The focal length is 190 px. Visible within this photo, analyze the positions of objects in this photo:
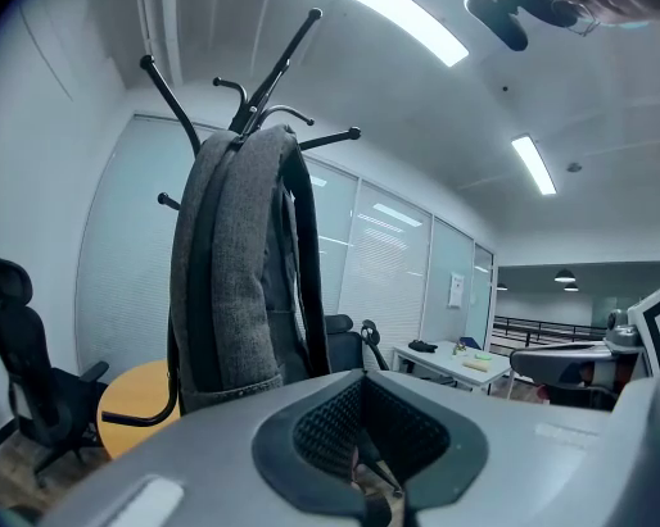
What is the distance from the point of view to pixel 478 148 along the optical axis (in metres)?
1.89

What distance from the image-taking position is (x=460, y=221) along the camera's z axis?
7.618 feet

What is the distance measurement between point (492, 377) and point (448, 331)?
1195mm

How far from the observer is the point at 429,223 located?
205.9cm

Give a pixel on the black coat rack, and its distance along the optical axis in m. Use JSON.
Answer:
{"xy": [251, 112], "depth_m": 0.277}

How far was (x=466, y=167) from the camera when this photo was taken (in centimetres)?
227.1

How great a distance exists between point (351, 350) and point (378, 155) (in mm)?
1883

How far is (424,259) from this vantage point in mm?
1979

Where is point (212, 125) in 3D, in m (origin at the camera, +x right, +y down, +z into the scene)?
(-0.960, -1.102, 1.294)

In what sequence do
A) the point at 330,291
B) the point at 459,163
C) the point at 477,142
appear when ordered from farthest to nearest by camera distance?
the point at 459,163 > the point at 477,142 > the point at 330,291

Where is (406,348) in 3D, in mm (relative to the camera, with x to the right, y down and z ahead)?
(749, 849, 1718)

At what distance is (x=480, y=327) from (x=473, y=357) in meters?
1.51

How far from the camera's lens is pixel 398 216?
1893 millimetres

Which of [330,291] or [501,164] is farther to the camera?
[501,164]

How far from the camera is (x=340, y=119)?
1706mm

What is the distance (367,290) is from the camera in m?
1.69

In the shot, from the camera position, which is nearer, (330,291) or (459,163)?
(330,291)

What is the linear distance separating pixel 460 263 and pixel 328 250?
188.7 cm
